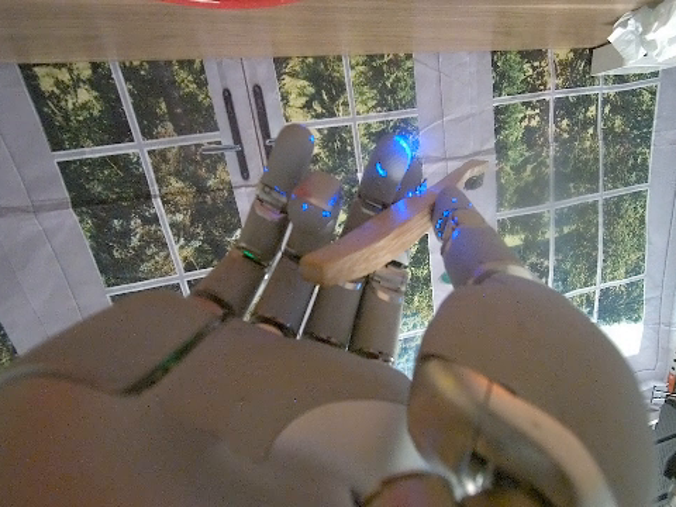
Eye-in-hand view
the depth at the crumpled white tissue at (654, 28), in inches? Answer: 15.4 inches.
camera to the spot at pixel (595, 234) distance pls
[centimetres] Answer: 64.8 centimetres.
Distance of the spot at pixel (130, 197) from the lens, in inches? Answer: 20.9 inches.
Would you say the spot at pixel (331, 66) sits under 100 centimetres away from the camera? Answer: Yes.
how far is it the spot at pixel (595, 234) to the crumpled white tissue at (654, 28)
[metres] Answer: 0.381 metres.
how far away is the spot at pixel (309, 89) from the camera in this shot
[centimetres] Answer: 52.4 centimetres.
